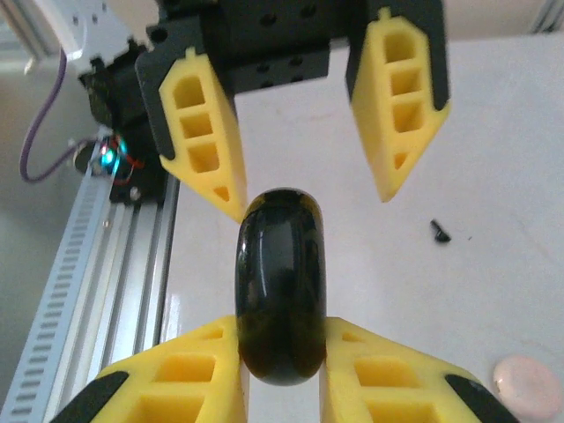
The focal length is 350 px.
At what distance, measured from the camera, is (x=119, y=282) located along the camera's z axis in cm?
37.8

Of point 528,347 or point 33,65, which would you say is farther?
point 33,65

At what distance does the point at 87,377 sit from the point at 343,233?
0.297m

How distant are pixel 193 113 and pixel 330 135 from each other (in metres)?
0.407

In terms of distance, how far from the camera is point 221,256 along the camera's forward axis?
1.287 feet

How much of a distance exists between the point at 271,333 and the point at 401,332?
306mm

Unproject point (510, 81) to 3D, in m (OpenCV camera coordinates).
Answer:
(0.385, -0.217, 0.572)

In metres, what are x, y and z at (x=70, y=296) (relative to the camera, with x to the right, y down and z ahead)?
(-0.226, 0.092, 0.370)

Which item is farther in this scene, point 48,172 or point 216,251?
point 48,172

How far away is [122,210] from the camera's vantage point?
0.437 meters

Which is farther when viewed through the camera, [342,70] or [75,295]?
[342,70]

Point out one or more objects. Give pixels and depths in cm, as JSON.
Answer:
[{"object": "charging case", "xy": [280, 282], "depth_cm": 6.8}]

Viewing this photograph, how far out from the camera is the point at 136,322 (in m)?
0.350

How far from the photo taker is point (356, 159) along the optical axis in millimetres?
477

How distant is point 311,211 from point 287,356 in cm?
3.2

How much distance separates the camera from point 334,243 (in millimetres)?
397

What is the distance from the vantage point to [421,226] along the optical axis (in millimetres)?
407

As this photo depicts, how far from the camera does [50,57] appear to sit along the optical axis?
671mm
